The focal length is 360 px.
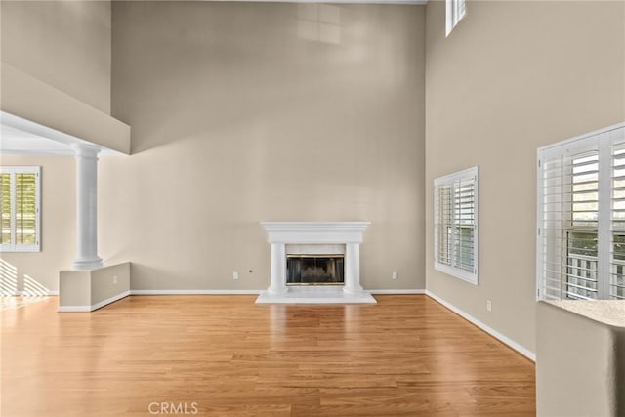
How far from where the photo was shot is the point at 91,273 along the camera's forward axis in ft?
17.3

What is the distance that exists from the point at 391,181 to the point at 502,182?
2594 millimetres

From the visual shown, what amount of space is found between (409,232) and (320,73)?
3283mm

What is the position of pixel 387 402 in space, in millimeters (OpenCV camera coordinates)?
(556, 1445, 2648)

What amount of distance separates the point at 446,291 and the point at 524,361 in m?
2.11

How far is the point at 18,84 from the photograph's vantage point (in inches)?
142

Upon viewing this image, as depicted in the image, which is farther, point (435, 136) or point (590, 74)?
point (435, 136)

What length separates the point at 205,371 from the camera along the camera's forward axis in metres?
3.18

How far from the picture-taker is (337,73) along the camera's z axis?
6.41 m

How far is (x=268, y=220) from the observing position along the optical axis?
634cm

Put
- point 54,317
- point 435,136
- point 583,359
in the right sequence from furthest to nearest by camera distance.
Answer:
point 435,136 > point 54,317 > point 583,359

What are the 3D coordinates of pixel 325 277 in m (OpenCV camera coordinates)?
(0.23, 1.21, 6.23)

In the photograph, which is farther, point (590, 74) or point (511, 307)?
point (511, 307)

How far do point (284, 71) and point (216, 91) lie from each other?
127cm

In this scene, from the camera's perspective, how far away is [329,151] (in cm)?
639

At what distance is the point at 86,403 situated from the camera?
8.73ft

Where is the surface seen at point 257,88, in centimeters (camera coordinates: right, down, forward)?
(-99, -216, 639)

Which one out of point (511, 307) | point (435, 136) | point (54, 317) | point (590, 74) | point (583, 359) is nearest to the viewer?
point (583, 359)

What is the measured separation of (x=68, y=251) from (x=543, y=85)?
7.30 m

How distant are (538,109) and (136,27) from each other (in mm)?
6464

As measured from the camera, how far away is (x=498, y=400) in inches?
106

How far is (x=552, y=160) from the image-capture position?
3148 mm
